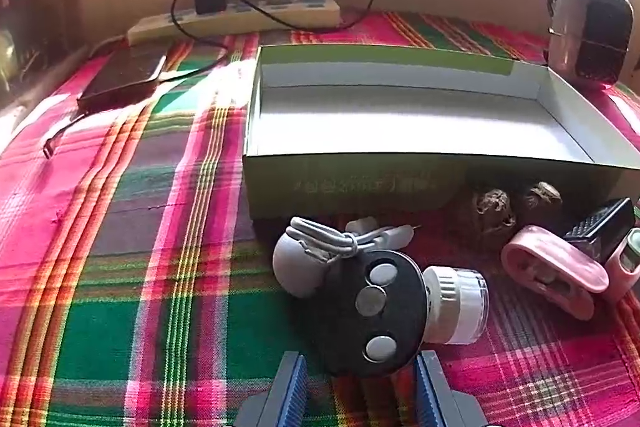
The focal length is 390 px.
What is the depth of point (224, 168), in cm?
19.8
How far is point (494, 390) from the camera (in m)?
0.130
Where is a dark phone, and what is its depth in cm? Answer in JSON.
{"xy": [121, 78], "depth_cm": 25.7}
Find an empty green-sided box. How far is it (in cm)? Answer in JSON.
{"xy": [421, 181], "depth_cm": 17.3}
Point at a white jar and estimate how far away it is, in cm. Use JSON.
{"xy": [455, 303], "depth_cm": 12.2}
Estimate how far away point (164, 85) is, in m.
0.269
